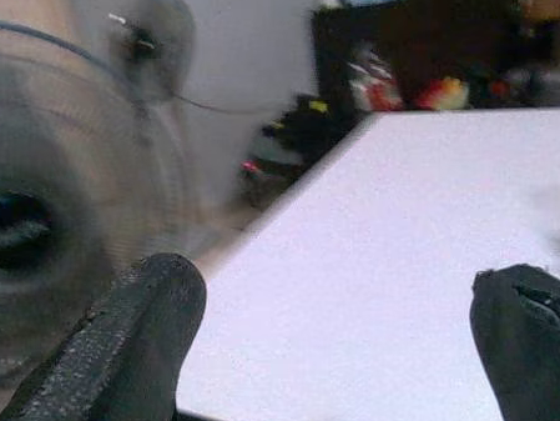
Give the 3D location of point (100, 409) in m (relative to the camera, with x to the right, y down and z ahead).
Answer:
(-0.021, 0.023, 0.058)

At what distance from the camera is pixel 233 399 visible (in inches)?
11.67

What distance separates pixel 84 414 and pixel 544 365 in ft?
0.20

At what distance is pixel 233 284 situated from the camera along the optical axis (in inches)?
16.52

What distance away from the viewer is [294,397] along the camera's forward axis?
29.0cm

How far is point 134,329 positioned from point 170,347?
14 mm

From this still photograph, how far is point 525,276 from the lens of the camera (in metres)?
0.08

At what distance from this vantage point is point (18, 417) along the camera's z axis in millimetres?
57

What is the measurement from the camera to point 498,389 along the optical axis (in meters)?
0.09

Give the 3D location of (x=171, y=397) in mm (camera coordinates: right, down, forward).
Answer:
(-18, 30, 81)

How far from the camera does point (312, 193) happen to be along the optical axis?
22.91 inches

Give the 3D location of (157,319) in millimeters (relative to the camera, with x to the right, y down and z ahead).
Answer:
(-18, 16, 76)

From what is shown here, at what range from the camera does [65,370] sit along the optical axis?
0.200 ft

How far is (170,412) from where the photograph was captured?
0.08m
